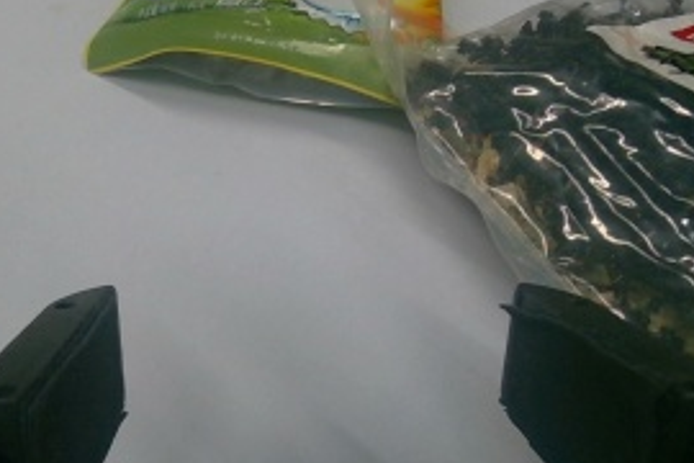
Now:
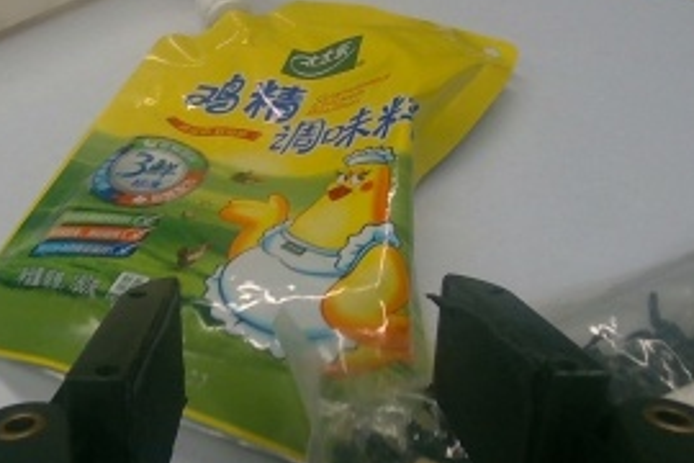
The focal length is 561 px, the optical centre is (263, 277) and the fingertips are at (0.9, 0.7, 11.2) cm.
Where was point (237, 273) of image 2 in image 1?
out of view
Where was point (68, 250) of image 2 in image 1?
out of view
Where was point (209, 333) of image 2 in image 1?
[296, 20]
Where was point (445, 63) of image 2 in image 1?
out of view
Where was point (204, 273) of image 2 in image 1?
out of view
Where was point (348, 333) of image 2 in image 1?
[399, 15]
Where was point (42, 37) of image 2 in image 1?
out of view
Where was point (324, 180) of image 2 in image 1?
out of view
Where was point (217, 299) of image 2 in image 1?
[299, 0]
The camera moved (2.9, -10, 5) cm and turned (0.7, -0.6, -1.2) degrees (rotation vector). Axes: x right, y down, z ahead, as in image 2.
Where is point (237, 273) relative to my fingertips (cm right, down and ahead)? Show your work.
Match in image 1: out of view, so can't triangulate
Depth ≈ 15.3 cm
Right of the camera = (x − centre x) × depth / focal length = (237 − 263) × 15.3 / 561 = -0.7 cm
Down from the camera = (y − centre y) × depth / focal length = (273 − 277) × 15.3 / 561 = -0.1 cm
From the fingertips = (right, down, depth) − fingertips = (-0.7, -0.1, 15.3) − (0.9, 0.7, 11.2) = (-1.6, -0.8, 4.1) cm
Between the fingers? no
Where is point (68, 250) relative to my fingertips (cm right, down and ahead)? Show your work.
Match in image 1: out of view, so can't triangulate
Depth ≈ 16.8 cm
Right of the camera = (x − centre x) × depth / focal length = (68 − 263) × 16.8 / 561 = -5.8 cm
Down from the camera = (y − centre y) × depth / focal length = (250 − 277) × 16.8 / 561 = -0.8 cm
From the fingertips = (right, down, depth) − fingertips = (-5.8, -0.8, 16.8) − (0.9, 0.7, 11.2) = (-6.7, -1.5, 5.6) cm
Between the fingers? no
